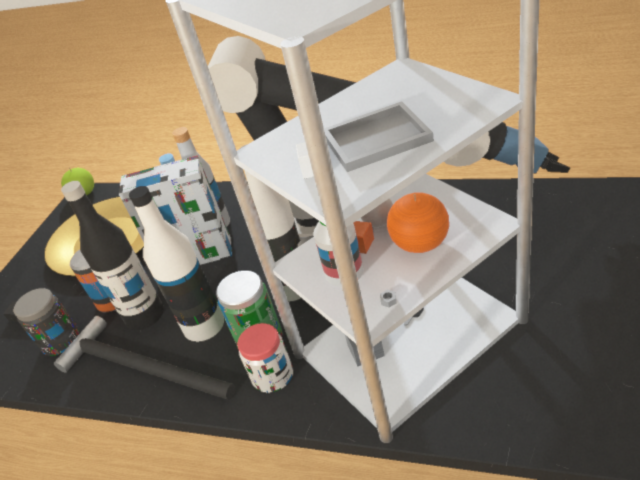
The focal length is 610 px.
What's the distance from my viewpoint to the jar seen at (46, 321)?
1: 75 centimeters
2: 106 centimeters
2

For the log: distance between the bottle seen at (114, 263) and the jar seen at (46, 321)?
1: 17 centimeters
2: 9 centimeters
1

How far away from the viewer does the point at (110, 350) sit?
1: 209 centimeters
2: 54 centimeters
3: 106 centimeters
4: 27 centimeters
3

